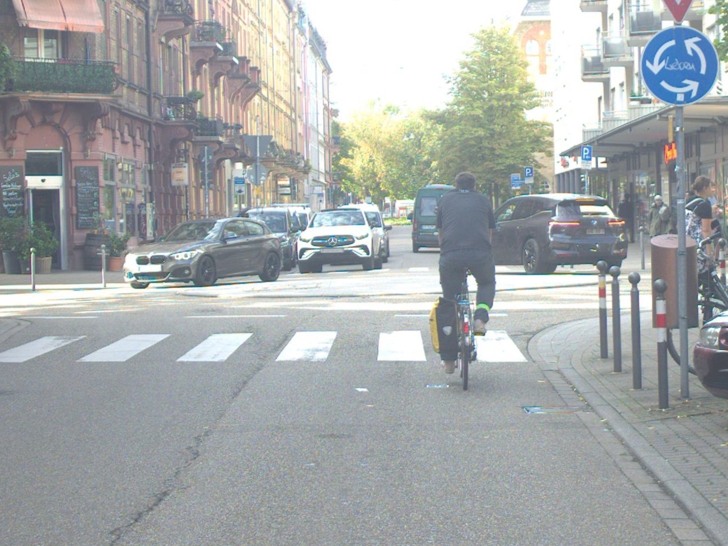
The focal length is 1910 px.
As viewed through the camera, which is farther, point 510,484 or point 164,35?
point 164,35

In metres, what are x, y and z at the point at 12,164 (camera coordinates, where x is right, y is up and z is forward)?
(-8.84, 2.71, 48.19)

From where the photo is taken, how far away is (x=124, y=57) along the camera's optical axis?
52.4m

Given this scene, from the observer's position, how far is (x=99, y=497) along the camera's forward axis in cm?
1039

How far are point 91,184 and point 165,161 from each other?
34.1 feet

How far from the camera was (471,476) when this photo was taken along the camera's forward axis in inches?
433

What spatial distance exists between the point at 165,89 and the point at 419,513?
167 ft

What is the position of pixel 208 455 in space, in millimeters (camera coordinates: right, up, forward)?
(-996, -1153, 12247)

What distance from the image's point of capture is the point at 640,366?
17634 mm

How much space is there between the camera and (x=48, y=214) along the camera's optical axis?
48.1 meters

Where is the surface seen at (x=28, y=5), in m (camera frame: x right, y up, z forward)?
(-8.43, 6.70, 48.20)

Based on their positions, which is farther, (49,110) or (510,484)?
(49,110)

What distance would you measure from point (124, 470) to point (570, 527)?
10.8 ft

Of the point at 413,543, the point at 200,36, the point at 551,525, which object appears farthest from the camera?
the point at 200,36

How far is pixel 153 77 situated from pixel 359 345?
1504 inches

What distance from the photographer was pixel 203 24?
64323 millimetres

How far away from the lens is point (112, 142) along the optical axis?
50.0 metres

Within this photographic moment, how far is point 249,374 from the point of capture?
17775 mm

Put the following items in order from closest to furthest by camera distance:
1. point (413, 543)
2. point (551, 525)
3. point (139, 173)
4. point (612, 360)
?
point (413, 543), point (551, 525), point (612, 360), point (139, 173)

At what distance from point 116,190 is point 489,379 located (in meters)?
34.0

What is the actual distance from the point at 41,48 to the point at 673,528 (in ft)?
135

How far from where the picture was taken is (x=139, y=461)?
11825 mm
